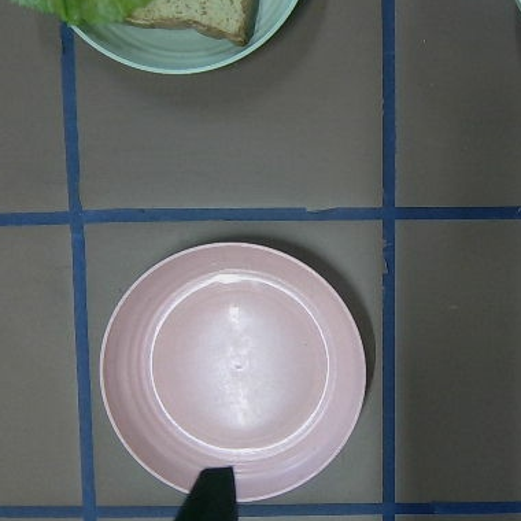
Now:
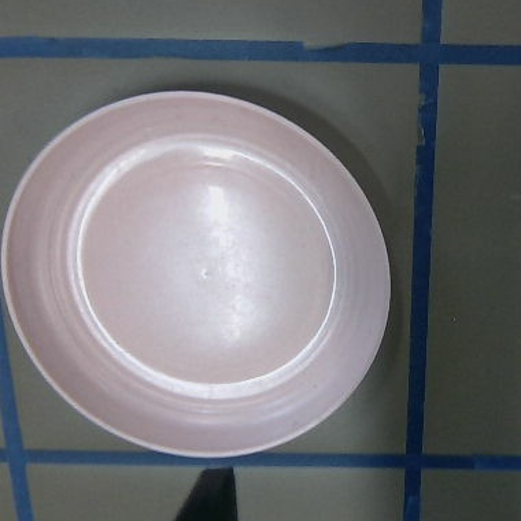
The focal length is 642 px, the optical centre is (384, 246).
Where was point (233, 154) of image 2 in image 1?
[259, 282]
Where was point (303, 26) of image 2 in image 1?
[306, 199]
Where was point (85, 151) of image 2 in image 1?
[160, 283]
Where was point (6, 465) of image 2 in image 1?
[81, 519]
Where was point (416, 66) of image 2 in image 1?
[380, 221]
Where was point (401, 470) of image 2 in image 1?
[379, 516]
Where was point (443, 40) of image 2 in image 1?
[396, 204]
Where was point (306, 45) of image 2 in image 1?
[308, 210]
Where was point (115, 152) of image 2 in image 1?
[180, 283]
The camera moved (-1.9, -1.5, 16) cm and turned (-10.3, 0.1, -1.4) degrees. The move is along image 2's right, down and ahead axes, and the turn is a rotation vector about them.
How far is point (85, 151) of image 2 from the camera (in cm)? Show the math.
In image 1: (160, 283)
Lens distortion: small
Corrected for the turn = (160, 283) rotated by (10.3, -0.1, 1.4) degrees = (158, 162)
Disparity in x = 158 - 85 = 73 px
Pixels from centre = 158 - 384 = -226 px
Depth = (focal length · move right - pixels from centre · move ahead) / disparity = (642 · (-1.9) - (-226) · 16) / 73 = (-1219.8 - (-3616)) / 73 = 2396.2 / 73 = 32.8 cm
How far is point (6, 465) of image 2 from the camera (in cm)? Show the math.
In image 1: (81, 519)
Lens distortion: small
Corrected for the turn = (81, 519) rotated by (10.3, -0.1, 1.4) degrees = (92, 384)
Disparity in x = 92 - 6 = 86 px
Pixels from centre = 92 - 384 = -292 px
Depth = (focal length · move right - pixels from centre · move ahead) / disparity = (642 · (-1.9) - (-292) · 16) / 86 = (-1219.8 - (-4672)) / 86 = 3452.2 / 86 = 40.1 cm
